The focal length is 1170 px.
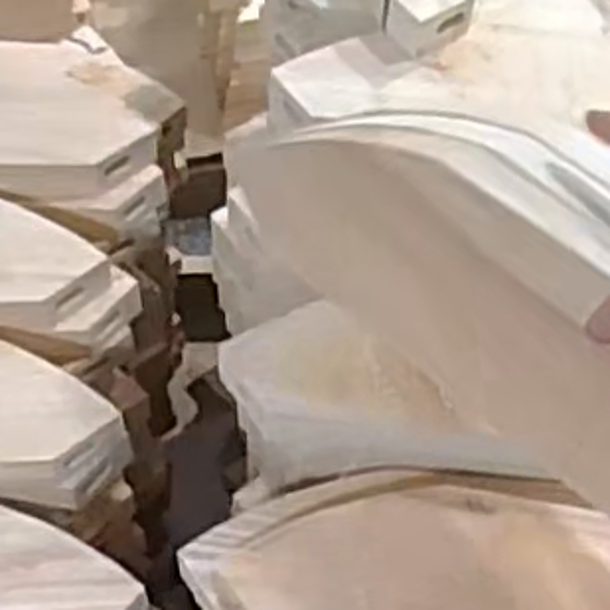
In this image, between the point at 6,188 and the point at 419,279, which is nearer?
the point at 419,279

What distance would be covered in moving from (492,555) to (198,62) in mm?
1079

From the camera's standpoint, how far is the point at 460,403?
0.55m

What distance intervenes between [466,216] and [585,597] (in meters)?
0.21

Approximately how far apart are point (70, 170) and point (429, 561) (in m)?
0.35

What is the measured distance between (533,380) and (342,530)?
140mm

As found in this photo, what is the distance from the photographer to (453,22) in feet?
2.39

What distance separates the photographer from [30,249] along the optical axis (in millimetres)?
704

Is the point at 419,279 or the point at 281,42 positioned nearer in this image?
the point at 419,279

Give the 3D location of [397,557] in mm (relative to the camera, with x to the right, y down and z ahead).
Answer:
(46, 125, 574)

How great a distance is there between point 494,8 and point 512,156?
11.32 inches

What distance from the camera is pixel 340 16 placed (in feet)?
2.47

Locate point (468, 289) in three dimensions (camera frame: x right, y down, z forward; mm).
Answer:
(72, -7, 510)

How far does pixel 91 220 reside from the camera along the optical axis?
30.24 inches

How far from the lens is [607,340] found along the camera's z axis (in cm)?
45.1

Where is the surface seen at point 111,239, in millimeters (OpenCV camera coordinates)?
(-126, -42, 781)

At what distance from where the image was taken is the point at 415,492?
59.7 cm

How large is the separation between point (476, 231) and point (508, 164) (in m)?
0.04

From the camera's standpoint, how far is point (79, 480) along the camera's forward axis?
0.66m

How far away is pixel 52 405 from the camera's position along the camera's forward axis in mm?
643
